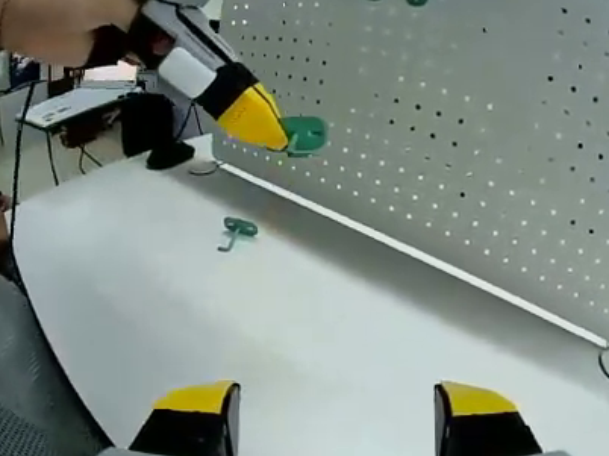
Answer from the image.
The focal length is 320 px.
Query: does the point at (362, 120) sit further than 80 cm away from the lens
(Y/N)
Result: N
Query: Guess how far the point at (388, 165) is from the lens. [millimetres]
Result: That's 367 mm.
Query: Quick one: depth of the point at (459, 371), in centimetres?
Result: Roughly 24.2 cm from the viewpoint.
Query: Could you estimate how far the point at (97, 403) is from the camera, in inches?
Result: 7.1 in.
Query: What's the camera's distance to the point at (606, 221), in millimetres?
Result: It's roughly 222 mm from the lens.
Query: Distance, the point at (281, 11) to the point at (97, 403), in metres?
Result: Around 0.483 m, point to point.
